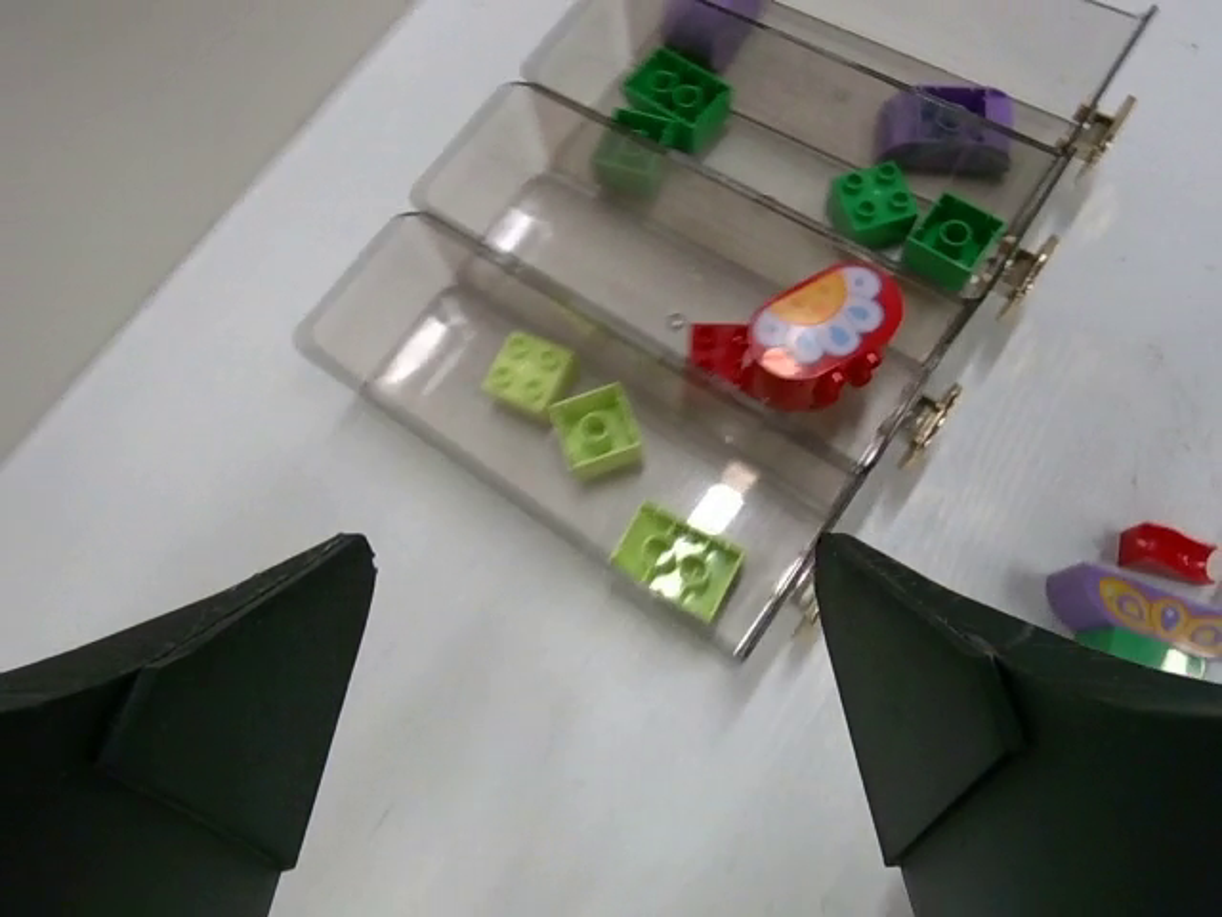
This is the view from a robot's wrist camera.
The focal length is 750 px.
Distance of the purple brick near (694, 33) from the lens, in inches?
14.7
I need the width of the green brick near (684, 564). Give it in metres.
0.030
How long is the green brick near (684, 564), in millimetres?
47
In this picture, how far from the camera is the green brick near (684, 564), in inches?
12.0
